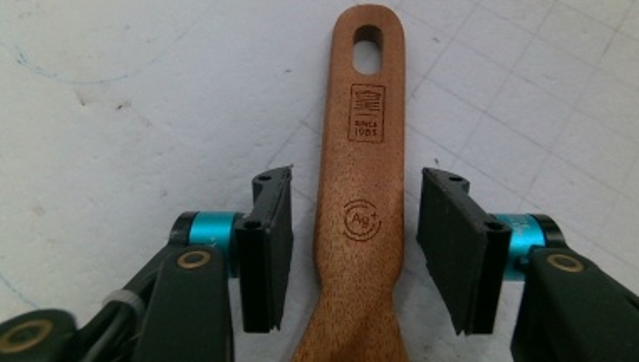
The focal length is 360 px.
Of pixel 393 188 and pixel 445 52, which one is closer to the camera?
pixel 393 188

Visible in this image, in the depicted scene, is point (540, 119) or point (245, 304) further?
point (540, 119)

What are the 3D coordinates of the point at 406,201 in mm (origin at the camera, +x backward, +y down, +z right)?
(-109, 6, 26)

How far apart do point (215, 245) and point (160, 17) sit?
9.9 centimetres

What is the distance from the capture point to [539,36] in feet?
0.424

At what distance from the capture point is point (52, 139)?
0.375 ft

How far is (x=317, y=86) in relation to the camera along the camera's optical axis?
0.122 metres

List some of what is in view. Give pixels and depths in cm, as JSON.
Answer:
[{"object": "wooden spatula", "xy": [361, 232], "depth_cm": 9.9}]

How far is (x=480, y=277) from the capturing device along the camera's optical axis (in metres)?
0.068

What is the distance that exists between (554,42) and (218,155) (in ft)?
0.404

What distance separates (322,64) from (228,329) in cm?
9.6

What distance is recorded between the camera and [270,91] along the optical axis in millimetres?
121

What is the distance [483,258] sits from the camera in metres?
0.067

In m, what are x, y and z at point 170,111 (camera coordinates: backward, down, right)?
(-0.118, -0.023, -0.049)

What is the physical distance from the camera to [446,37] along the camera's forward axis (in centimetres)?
12.8

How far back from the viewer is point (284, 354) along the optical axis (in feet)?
0.313

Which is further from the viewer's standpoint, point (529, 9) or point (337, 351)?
point (529, 9)

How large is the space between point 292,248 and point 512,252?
0.057 metres
